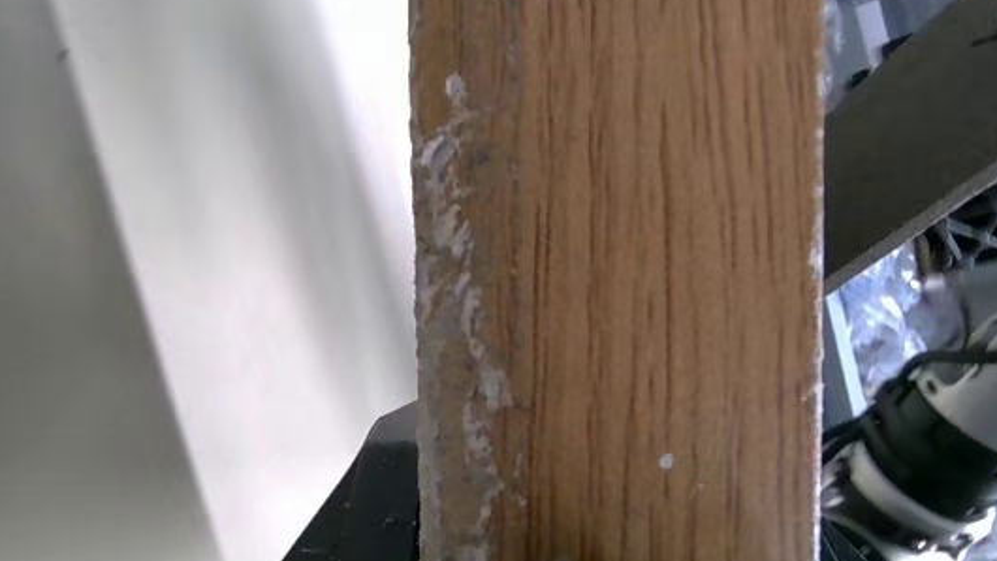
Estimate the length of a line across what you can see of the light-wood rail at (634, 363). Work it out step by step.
Real span: about 3.1 cm
Edges: (418, 363), (819, 363)
Span in pixels = 819 - 418 = 401 px
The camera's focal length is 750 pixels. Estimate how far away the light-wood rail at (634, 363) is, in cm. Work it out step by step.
Depth = focal length * real span / span in pixels = 750 * 3.1 / 401 = 5.8 cm
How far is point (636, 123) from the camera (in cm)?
5.7
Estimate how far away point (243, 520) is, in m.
0.15
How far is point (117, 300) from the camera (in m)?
0.14
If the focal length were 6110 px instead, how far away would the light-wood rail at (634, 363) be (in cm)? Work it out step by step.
Depth = focal length * real span / span in pixels = 6110 * 3.1 / 401 = 47.2 cm
